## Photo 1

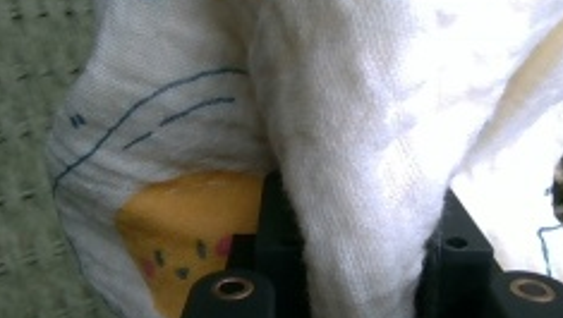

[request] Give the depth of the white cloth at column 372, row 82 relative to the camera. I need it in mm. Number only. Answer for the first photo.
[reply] 73
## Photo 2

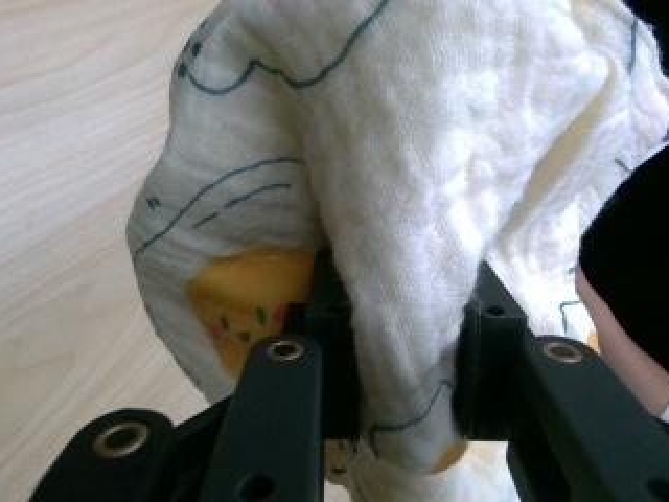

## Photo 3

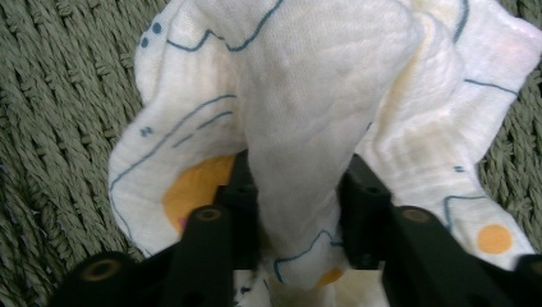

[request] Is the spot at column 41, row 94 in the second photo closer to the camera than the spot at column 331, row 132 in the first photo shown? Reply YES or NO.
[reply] NO
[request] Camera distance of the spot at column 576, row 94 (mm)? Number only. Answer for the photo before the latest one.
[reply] 81
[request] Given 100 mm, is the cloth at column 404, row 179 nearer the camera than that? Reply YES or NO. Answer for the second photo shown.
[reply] YES
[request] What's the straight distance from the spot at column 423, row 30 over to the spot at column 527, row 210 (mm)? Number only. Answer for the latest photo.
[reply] 99
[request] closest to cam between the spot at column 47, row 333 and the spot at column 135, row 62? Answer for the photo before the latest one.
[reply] spot at column 47, row 333
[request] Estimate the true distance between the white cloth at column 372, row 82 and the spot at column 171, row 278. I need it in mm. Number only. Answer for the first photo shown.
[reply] 58
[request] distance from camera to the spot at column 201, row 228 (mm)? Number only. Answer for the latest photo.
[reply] 65
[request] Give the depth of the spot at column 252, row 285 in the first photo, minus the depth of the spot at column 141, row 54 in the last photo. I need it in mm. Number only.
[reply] -22
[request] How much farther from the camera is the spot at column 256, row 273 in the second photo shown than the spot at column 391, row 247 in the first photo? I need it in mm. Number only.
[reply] 24
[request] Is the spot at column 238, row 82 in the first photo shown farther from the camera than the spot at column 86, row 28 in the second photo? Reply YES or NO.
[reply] NO
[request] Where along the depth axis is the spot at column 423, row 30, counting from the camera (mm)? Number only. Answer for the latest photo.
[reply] 83
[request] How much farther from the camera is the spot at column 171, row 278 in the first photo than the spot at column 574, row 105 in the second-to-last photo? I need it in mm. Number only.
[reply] 22
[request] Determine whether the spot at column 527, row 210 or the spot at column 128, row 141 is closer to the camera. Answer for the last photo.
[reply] spot at column 128, row 141
